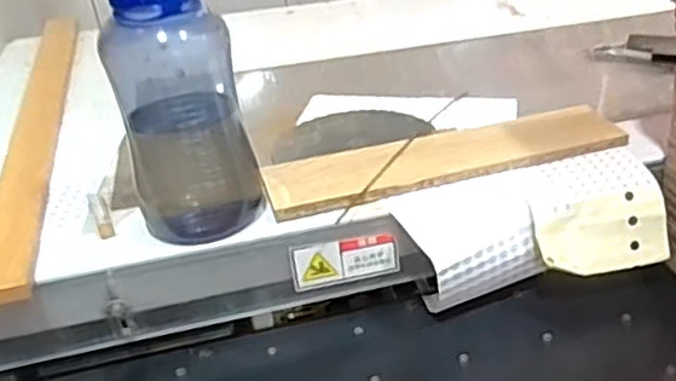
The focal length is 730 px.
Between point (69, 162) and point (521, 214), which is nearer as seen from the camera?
point (521, 214)

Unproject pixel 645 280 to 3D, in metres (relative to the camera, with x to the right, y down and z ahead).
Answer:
(0.319, 0.093, 0.724)

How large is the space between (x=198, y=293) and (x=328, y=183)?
154 millimetres

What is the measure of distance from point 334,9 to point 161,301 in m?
0.687

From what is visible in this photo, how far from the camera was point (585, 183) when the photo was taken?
0.688 meters

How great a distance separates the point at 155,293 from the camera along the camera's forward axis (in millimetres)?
669

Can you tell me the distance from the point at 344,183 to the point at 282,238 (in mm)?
83

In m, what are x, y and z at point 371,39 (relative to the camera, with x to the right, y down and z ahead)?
(0.053, -0.219, 1.071)

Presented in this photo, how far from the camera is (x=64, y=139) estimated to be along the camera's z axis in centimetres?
86.3

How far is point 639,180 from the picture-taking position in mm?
684

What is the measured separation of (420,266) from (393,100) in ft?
0.898

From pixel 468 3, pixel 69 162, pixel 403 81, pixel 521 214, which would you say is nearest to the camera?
pixel 521 214

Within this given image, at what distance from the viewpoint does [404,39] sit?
3.536 ft

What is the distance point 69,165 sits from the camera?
0.806 meters

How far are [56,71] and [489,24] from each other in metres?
0.608

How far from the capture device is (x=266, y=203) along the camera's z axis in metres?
0.701

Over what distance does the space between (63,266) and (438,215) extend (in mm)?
325

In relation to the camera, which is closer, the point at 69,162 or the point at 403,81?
the point at 69,162

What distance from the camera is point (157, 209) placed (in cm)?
66.0

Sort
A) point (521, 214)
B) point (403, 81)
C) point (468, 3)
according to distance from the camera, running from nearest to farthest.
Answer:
point (521, 214), point (403, 81), point (468, 3)

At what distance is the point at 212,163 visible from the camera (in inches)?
24.82

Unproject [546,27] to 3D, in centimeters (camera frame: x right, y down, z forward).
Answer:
(31.8, -24.8, 108.7)

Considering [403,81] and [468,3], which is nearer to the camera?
[403,81]
